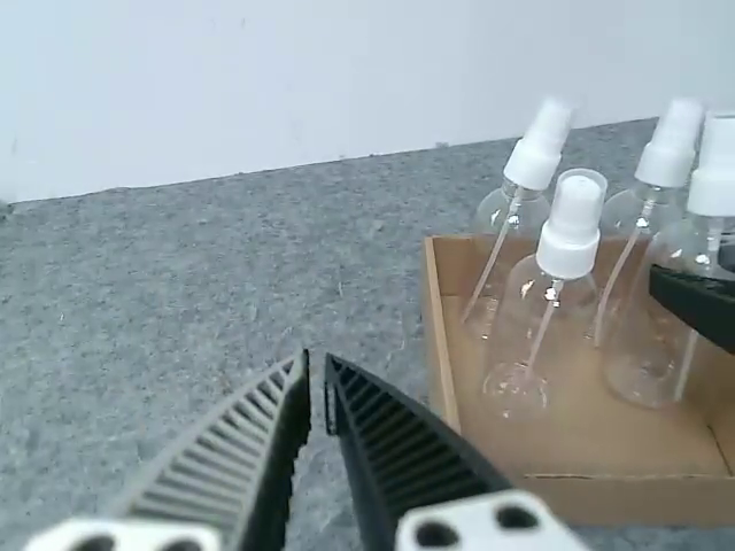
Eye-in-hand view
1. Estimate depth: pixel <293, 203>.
Pixel <293, 203> sits about 38.6 cm away.
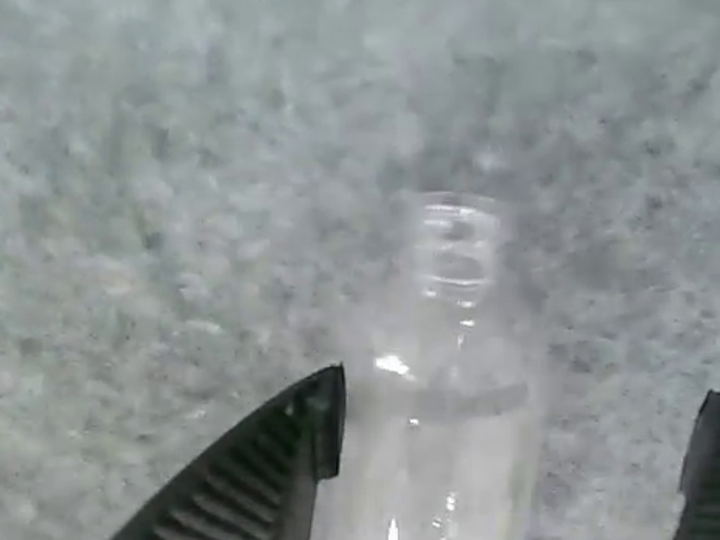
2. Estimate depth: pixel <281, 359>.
Pixel <281, 359> sits about 16.3 cm away.
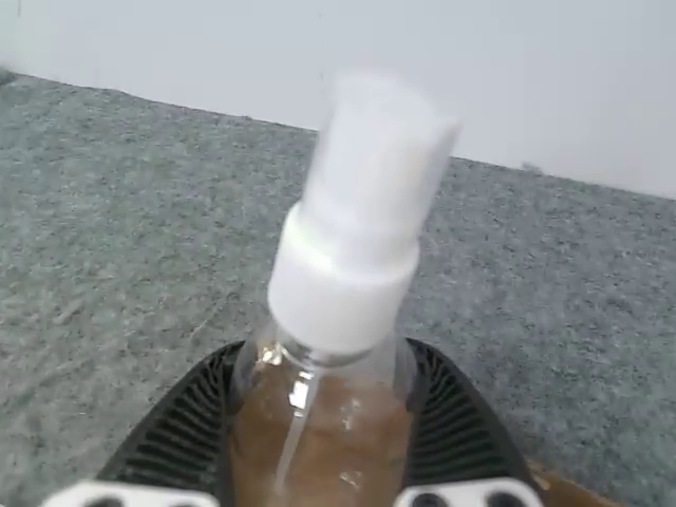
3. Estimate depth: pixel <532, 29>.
Pixel <532, 29> sits about 27.6 cm away.
